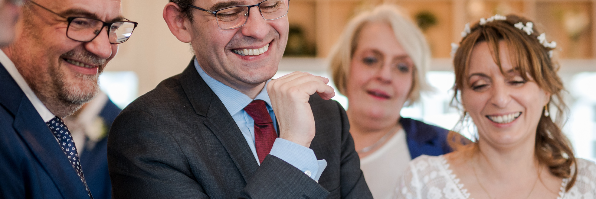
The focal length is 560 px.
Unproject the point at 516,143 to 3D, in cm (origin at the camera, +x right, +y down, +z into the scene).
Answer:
(74, 15, 186)

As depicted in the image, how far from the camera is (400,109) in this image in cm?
255

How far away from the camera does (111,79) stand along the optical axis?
5950 mm

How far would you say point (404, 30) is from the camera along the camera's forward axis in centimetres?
255

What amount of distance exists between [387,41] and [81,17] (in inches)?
58.2

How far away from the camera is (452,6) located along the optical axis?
5.43m

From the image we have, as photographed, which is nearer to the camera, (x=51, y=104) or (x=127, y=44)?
(x=51, y=104)

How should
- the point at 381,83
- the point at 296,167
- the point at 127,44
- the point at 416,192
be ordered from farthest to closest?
the point at 127,44, the point at 381,83, the point at 416,192, the point at 296,167

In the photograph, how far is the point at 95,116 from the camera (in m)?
2.99

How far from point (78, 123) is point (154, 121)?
1.76 meters

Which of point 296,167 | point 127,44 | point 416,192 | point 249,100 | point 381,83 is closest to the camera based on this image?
point 296,167

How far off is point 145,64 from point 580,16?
14.2 ft

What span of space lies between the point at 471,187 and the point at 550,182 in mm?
285

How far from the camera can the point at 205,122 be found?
1.36 m

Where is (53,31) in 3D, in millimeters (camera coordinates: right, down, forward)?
(-573, -160, 1376)

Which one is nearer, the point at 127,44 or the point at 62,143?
the point at 62,143

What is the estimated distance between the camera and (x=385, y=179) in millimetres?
2391

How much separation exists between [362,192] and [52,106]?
31.8 inches

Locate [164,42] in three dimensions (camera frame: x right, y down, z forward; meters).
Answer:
(-1.36, -0.58, 5.88)

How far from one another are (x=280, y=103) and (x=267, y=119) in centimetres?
15

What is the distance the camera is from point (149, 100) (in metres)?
1.36

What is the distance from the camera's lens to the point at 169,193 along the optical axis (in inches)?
48.0

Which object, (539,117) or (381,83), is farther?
(381,83)
